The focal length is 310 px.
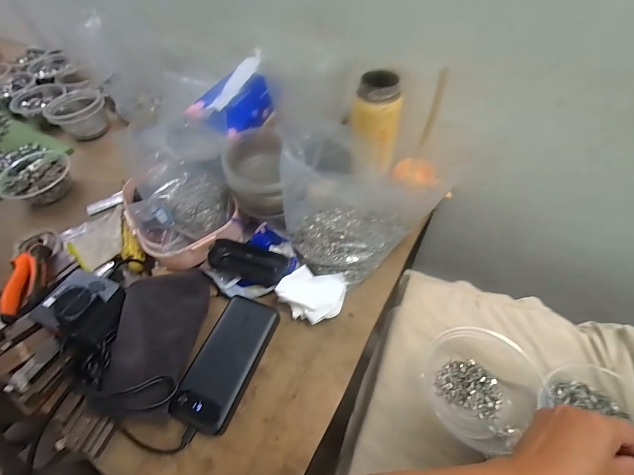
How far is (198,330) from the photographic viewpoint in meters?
0.418

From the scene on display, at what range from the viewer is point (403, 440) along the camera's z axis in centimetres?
36.4

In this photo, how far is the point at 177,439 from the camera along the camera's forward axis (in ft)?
1.166

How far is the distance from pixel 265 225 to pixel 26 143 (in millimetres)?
655

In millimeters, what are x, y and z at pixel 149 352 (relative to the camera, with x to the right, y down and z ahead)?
(-196, 135, 363)

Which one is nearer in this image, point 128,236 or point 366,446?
point 366,446

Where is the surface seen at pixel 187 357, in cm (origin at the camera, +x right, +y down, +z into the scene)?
(-16.3, 15.1, 38.9)

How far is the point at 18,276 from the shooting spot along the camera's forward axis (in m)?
0.461

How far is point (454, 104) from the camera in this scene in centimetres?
47.4

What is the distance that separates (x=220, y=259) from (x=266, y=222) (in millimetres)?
85

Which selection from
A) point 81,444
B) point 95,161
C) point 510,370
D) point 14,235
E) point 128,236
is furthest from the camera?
point 95,161

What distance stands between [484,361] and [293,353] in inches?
10.10

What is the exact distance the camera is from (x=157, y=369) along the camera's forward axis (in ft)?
1.175

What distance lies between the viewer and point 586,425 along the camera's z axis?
24.9cm

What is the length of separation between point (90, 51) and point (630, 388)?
0.981 metres

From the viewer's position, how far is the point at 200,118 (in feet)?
1.513

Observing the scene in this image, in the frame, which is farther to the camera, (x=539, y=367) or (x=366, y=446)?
(x=539, y=367)

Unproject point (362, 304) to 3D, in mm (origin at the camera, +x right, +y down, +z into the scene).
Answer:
(65, 95, 441)

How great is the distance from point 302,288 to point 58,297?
0.990 ft

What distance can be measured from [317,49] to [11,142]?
736mm

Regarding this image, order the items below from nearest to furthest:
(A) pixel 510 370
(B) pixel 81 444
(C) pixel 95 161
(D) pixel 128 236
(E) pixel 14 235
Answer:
1. (B) pixel 81 444
2. (A) pixel 510 370
3. (D) pixel 128 236
4. (E) pixel 14 235
5. (C) pixel 95 161

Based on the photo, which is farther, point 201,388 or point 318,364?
point 318,364

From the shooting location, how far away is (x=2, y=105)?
752mm
